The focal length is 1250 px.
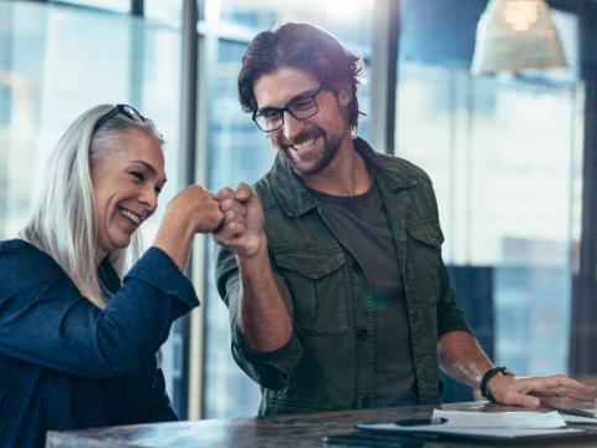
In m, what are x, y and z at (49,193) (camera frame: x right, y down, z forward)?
(-0.44, -0.05, 2.22)

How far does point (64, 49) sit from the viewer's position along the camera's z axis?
540 cm

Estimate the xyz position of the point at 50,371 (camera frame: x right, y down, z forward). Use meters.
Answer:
(-0.41, 0.24, 2.08)

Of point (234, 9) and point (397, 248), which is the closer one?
point (397, 248)

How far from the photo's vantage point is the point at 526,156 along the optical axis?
4.18 metres

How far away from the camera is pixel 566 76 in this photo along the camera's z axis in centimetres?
398

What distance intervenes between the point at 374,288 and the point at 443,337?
0.27m

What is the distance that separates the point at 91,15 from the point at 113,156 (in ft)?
10.6

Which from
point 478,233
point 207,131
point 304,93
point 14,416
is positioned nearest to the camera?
point 14,416

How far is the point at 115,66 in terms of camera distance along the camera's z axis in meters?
5.31

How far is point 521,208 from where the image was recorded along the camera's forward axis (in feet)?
13.8

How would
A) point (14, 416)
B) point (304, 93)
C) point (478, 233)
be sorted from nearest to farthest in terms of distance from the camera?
1. point (14, 416)
2. point (304, 93)
3. point (478, 233)

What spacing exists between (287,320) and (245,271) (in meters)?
0.13

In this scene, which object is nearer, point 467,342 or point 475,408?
point 475,408

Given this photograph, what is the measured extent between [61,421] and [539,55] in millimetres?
2416

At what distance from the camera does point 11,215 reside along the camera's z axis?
572 centimetres

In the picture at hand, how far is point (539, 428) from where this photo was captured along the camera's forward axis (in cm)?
186

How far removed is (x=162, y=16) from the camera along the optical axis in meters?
5.27

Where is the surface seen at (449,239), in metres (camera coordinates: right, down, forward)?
(0.52, 0.05, 4.29)

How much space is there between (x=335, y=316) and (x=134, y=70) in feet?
9.83

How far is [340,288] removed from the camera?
254 cm

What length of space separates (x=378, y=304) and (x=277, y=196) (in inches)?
12.2

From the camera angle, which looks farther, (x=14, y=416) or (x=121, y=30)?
(x=121, y=30)
